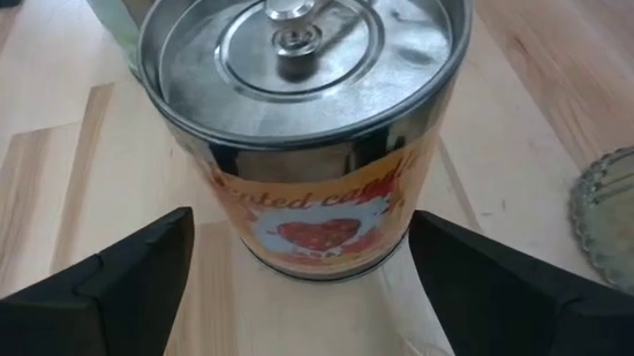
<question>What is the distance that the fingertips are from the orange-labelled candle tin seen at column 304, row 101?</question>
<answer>Something like 51 mm.</answer>
